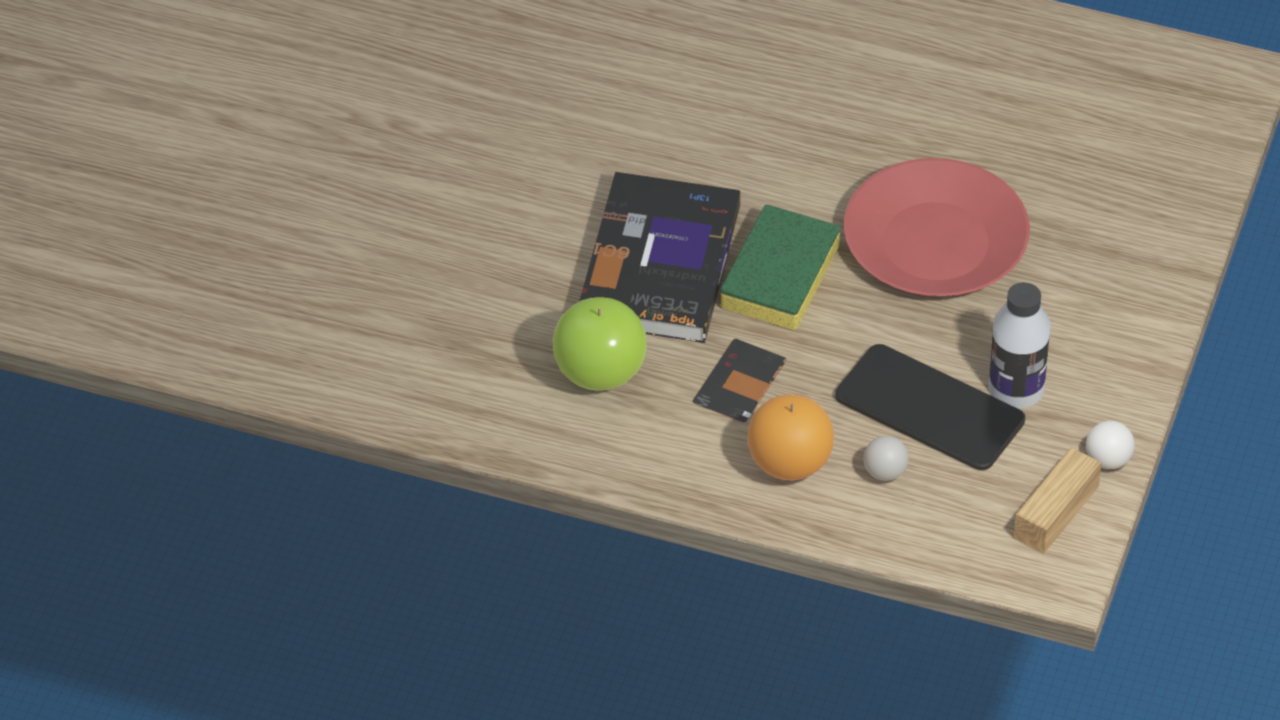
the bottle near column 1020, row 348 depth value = 16 feet
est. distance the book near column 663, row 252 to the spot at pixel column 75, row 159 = 2 feet
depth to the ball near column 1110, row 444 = 16 feet
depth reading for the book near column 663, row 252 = 16 feet
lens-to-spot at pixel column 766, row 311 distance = 16 feet
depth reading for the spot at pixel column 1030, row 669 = 18 feet
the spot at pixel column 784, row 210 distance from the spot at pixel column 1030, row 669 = 2 feet
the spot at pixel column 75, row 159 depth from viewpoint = 16 feet
